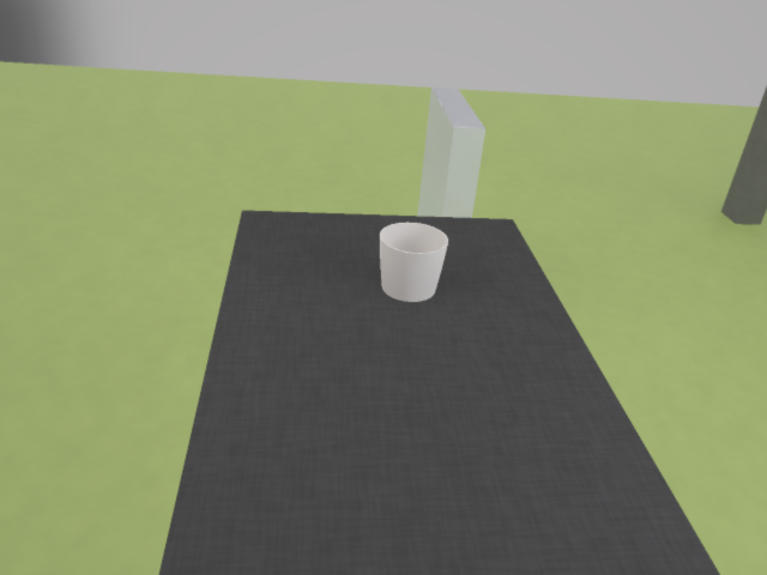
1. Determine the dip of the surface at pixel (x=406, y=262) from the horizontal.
85 deg
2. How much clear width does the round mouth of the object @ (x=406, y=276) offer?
105 millimeters
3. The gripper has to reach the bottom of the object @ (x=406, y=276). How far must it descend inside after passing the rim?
86 millimeters
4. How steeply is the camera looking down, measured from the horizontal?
31 deg
